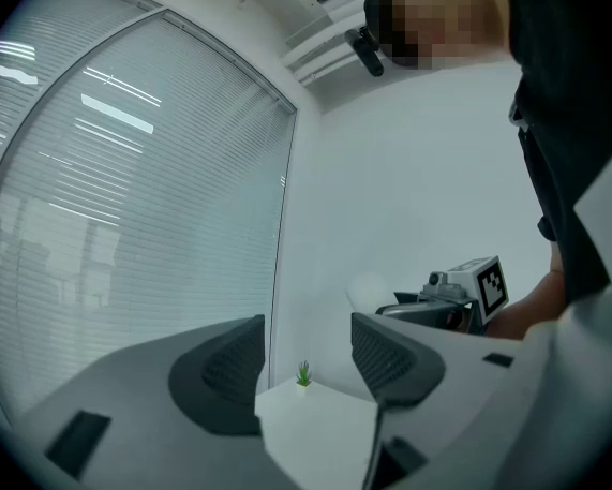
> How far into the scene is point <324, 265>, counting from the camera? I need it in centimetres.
90.7
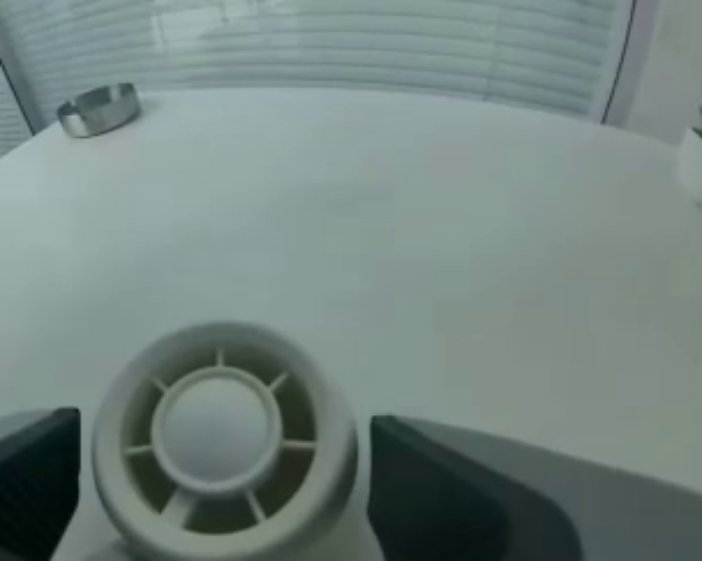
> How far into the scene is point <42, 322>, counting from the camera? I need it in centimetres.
14.6
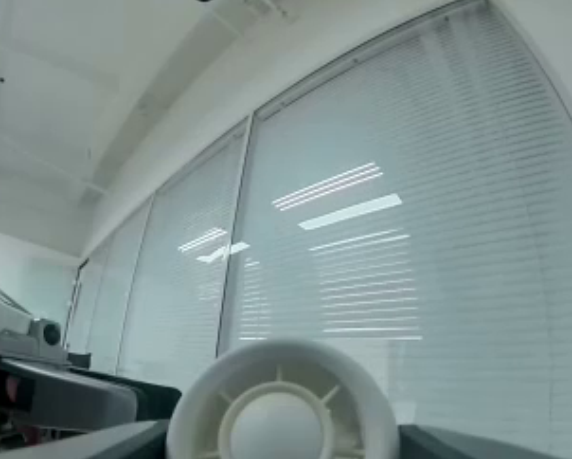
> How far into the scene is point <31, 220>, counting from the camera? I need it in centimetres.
337.6
